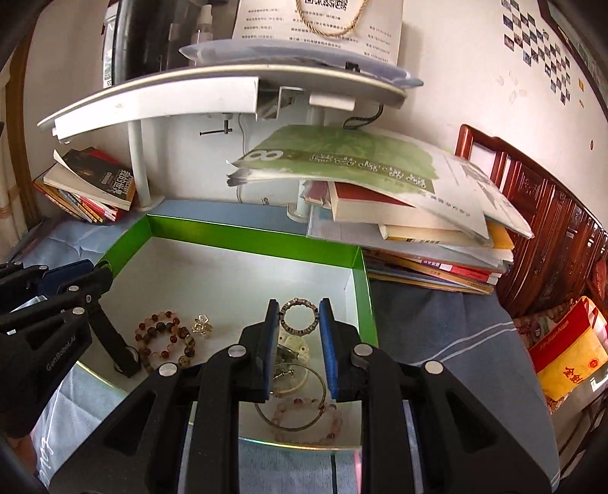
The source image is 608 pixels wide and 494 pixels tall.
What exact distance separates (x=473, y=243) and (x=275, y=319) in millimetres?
268

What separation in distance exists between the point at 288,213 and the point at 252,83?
0.32 metres

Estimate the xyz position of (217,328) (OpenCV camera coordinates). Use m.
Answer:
(-0.086, 0.085, 0.221)

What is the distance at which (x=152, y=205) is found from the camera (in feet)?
1.37

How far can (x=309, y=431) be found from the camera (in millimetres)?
148

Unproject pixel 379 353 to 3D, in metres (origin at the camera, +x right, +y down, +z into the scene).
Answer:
(0.028, 0.038, 0.074)

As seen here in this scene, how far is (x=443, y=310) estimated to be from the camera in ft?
0.84

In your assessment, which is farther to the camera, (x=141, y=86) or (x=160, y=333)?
(x=160, y=333)

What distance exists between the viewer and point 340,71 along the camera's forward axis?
0.13 metres

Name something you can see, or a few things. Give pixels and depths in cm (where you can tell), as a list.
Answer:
- white watch (295, 352): 18.2 cm
- wooden chair (539, 212)
- clear bangle (292, 397)
- beaded ring bracelet (298, 317)
- pink bead bracelet (308, 421)

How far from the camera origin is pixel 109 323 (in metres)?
0.14

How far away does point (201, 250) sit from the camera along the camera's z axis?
27.4 centimetres

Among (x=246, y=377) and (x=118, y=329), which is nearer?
(x=246, y=377)

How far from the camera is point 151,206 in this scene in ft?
1.36

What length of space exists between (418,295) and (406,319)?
4.8cm

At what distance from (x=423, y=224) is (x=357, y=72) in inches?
6.52

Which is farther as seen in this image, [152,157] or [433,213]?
[152,157]

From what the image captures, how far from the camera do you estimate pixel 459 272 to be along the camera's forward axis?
281mm
